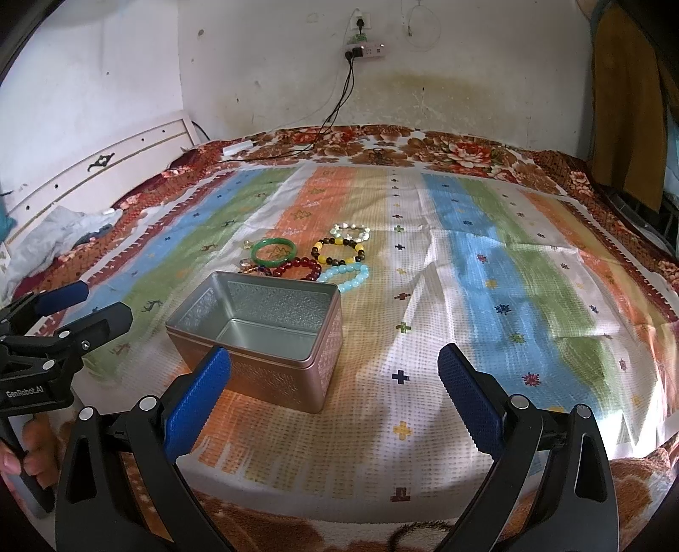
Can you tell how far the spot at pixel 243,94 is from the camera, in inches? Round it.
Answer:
Approximately 39in.
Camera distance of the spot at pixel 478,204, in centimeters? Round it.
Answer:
Depth: 55cm.
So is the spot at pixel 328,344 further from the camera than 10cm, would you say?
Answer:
yes
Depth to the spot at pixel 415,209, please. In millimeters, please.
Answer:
Maybe 512mm.
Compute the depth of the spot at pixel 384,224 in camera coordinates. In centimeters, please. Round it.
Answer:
Approximately 45cm.
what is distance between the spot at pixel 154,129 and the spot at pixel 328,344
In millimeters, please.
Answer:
roughly 1338mm
